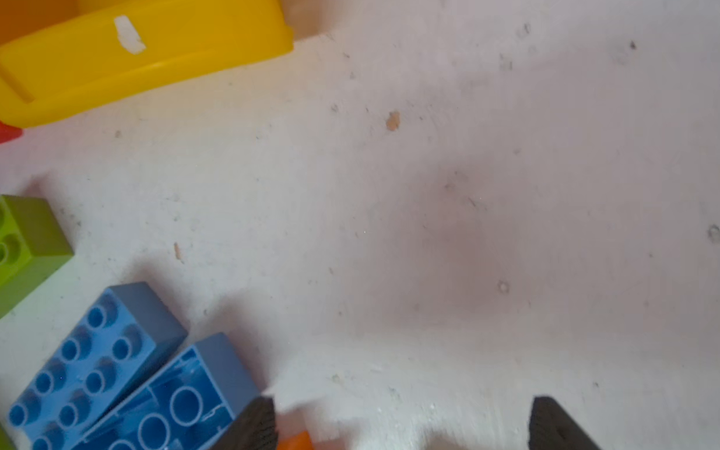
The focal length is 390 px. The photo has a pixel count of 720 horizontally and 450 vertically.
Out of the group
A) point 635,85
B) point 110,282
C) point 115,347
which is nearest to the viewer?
point 635,85

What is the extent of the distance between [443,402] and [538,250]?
0.218 feet

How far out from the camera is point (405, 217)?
0.16 m

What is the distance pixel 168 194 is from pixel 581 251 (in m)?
0.18

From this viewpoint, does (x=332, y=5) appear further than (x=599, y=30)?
Yes

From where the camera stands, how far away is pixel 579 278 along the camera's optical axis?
14.4 centimetres

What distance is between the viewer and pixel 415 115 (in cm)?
16.3

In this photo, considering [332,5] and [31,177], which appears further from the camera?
[31,177]

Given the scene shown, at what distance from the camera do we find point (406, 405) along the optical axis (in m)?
0.16

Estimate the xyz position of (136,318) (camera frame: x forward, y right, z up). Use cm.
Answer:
(16.9, -8.7, -3.4)

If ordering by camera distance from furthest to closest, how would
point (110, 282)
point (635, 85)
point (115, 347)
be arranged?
point (110, 282), point (115, 347), point (635, 85)

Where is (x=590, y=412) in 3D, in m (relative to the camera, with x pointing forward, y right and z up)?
(0.141, 0.086, -0.065)

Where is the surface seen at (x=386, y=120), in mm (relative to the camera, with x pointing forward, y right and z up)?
(166, 12, 42)

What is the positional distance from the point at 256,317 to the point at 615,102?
0.556ft

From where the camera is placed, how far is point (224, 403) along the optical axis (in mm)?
154

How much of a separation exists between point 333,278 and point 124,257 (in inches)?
3.90

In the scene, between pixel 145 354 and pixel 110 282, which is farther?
pixel 110 282

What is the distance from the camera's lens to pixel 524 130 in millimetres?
151

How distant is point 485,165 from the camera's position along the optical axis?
0.507 ft

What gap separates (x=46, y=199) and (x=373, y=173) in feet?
0.53

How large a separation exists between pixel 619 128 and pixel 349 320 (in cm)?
13.0

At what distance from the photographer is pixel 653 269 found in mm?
138

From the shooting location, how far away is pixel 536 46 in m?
0.15
